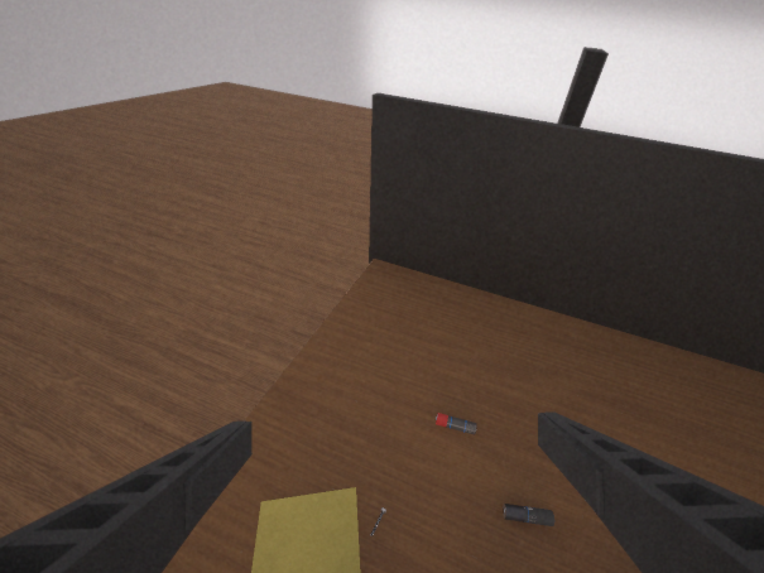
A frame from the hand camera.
### please estimate depth for the battery at pixel (528, 514)
In mm, please.
Close to 348 mm.

### you're the gripper. is the tile less than 200 mm from your fingertips?
no

### left/right + up/down from the tool axis to the battery at pixel (528, 514)
In mm, please.
138 mm to the right and 192 mm down, roughly.

### Distance from the jaw tips to the battery at pixel (456, 423) along the approach axis, in mm?
About 299 mm along the axis.

### Along the gripper's pointing direction, how far is the fingertip plane from pixel (469, 371), in mm?
Estimated 376 mm.

### Determine whether pixel (287, 399) is within 600 mm of the end-effector fingertips.
yes

